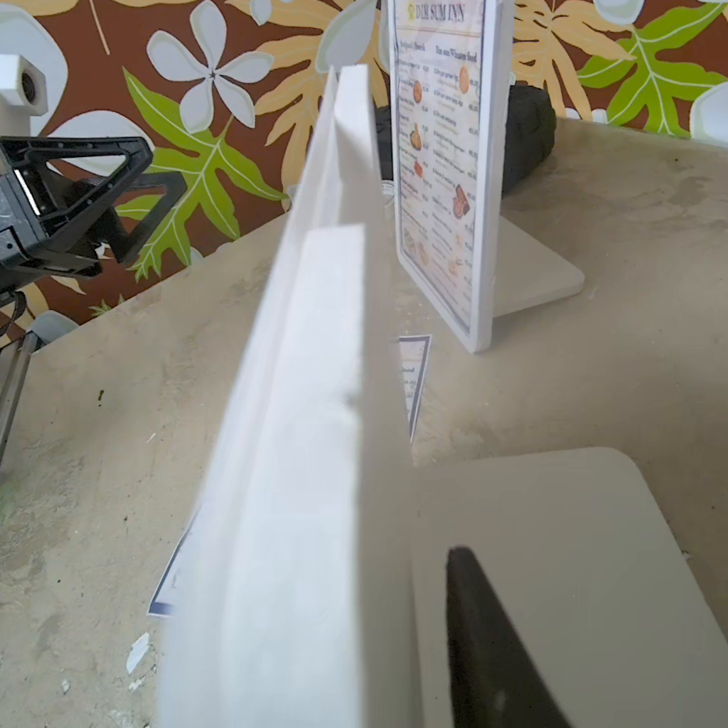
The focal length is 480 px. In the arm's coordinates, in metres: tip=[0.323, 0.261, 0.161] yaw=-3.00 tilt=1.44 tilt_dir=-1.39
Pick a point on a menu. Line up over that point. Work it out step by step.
Menu: pixel (436, 42)
Spot straight below the gripper: below the picture
Offset right in the picture ≈ 0.043 m
Offset up in the picture ≈ 0.292 m
Picture right, in the arm's axes = (cos(yaw), sin(yaw)) = (cos(-3.00), sin(-3.00)) = (-0.990, -0.141)
Picture up, in the arm's axes = (-sin(yaw), cos(yaw)) = (0.141, -0.990)
Move = offset right × picture right + offset up × picture up = 0.043 × (-0.990, -0.141) + 0.292 × (0.141, -0.990) = (-0.001, -0.295) m
New position = tip + move = (0.323, 0.261) + (-0.001, -0.295) = (0.322, -0.034) m
Length of the move = √((-0.001)² + (-0.295)²) = 0.295 m
Already lined up (within 0.02 m)? 0.295 ≥ 0.02, so no
